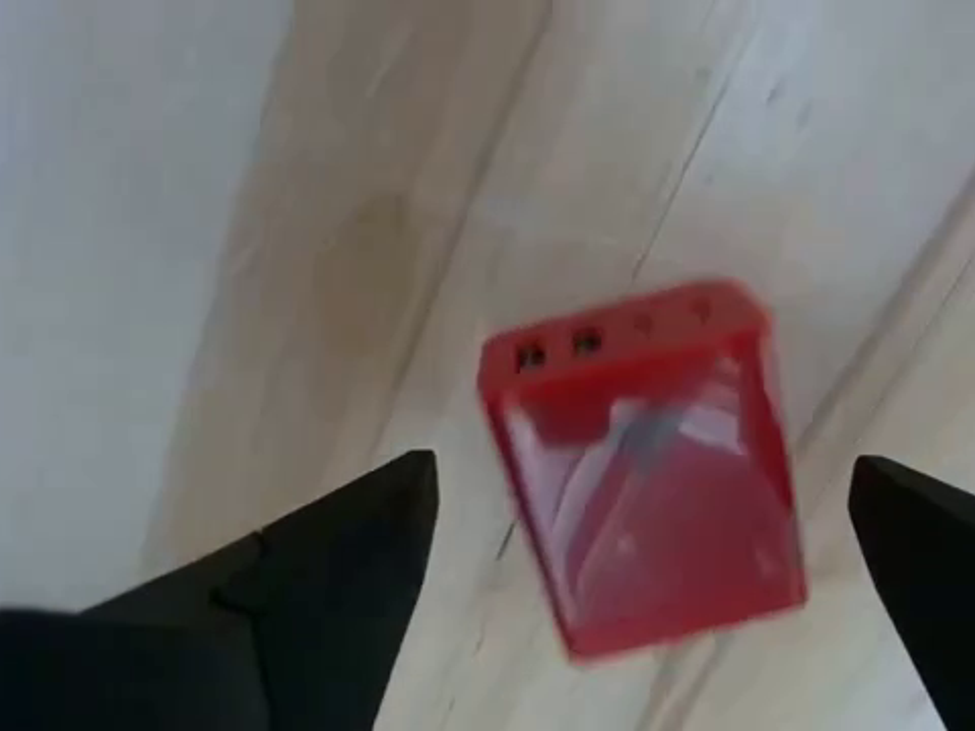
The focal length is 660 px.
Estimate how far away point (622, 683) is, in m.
0.154
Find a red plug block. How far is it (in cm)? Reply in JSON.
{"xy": [628, 386], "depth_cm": 10.0}
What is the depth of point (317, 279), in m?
0.115
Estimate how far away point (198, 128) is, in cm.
10.5
